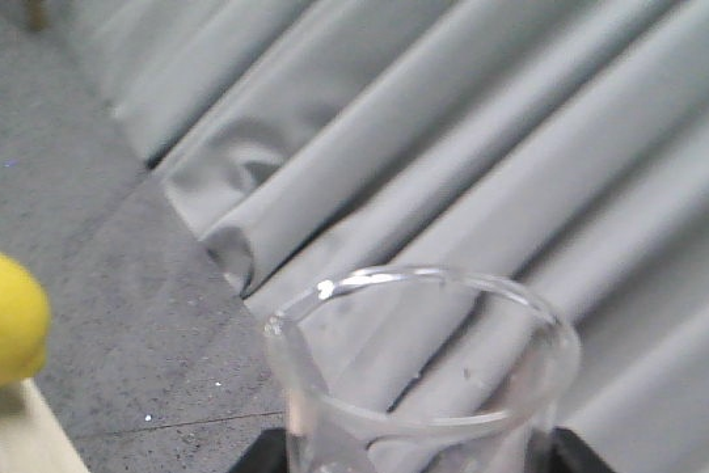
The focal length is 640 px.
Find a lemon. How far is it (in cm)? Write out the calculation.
Position in the image: (22, 302)
Opposite edges: (24, 267), (24, 378)
Span in the image = 378 - 267 = 111 px
Actual span ≈ 5.4 cm
Depth = focal length * actual span / span in the image = 640 * 5.4 / 111 = 31.1 cm
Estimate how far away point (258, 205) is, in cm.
69.0
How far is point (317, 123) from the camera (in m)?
0.738
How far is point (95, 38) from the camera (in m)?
0.819
